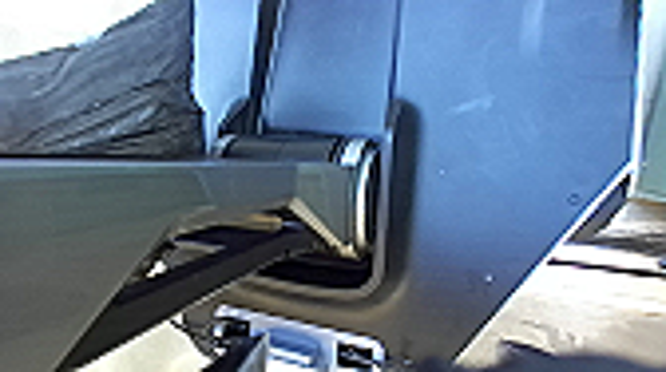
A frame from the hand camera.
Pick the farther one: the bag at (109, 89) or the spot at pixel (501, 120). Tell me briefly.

The spot at pixel (501, 120) is further away.

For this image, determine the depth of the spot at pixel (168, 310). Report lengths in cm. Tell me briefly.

It's 16.5 centimetres away.

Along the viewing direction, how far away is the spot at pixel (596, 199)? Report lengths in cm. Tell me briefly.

Its depth is about 32.6 centimetres.

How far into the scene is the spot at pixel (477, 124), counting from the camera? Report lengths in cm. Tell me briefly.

36.9 centimetres or so.

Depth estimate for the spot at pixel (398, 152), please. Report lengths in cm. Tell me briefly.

37.7 centimetres or so.

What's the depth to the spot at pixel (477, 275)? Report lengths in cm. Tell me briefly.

Its depth is about 36.7 centimetres.

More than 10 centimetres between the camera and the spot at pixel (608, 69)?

Yes.

